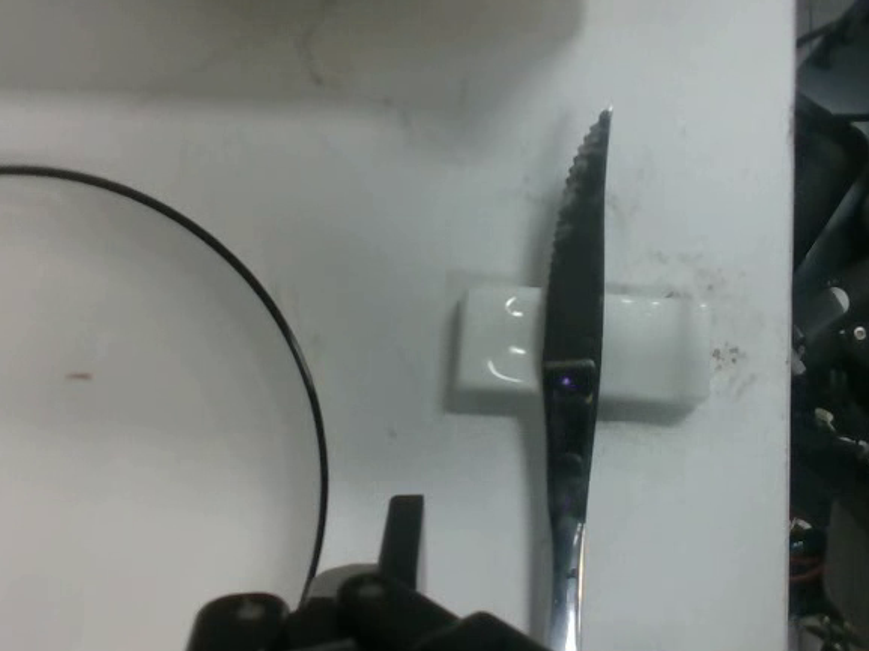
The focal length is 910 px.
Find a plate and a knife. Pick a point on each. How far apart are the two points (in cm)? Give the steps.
Plate: at (154, 451), depth ~ 26.0 cm
Knife: at (575, 289), depth ~ 24.7 cm
Offset across the image ~ 12.7 cm
Depth offset = 26.0 - 24.7 = 1.3 cm
Distance = sqrt(offset across the image**2 + depth offset**2) = sqrt(12.7**2 + 1.3**2) = 12.8 cm
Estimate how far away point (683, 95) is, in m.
0.279
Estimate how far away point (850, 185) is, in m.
0.653
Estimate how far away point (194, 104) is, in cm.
27.8
